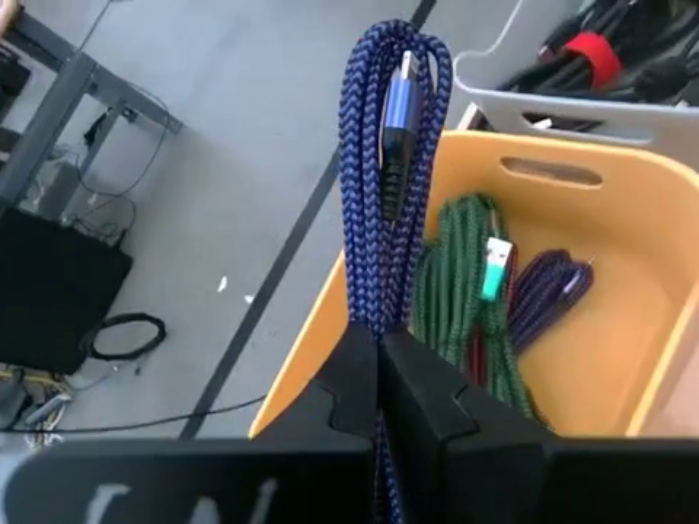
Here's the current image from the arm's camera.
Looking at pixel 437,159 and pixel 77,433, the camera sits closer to pixel 437,159.
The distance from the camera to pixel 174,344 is 1.78 metres.
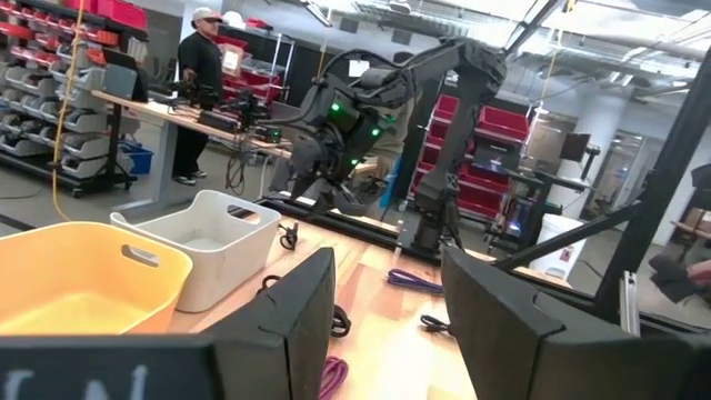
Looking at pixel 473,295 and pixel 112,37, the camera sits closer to pixel 473,295.
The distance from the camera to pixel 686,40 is 3.77 metres.
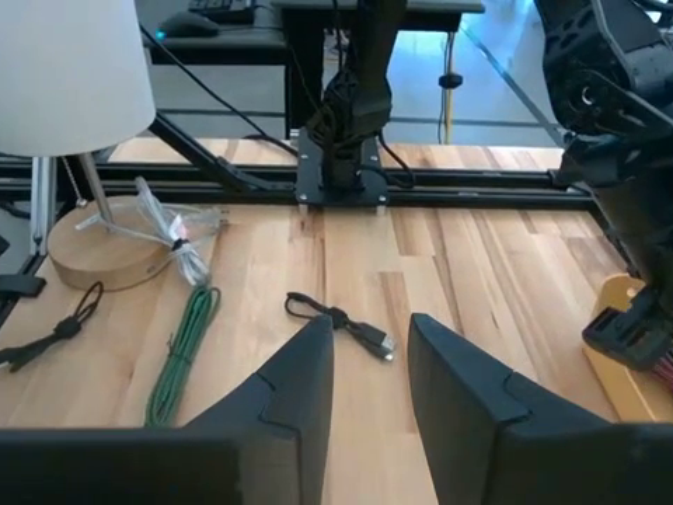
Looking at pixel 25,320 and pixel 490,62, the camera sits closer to pixel 25,320.
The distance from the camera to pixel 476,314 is 0.50 metres.
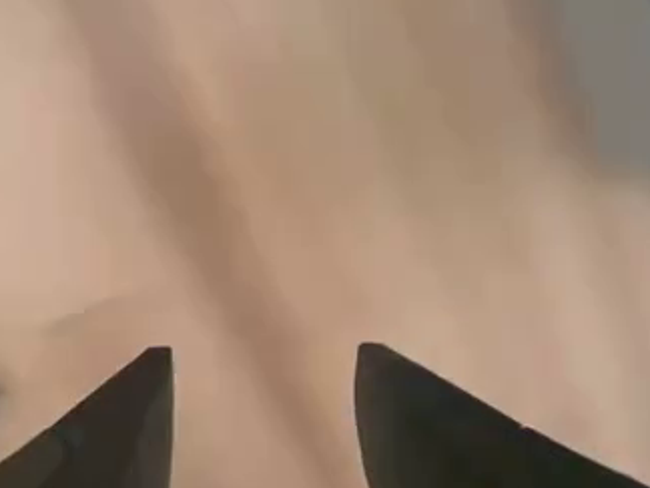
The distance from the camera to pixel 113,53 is 0.22 metres.
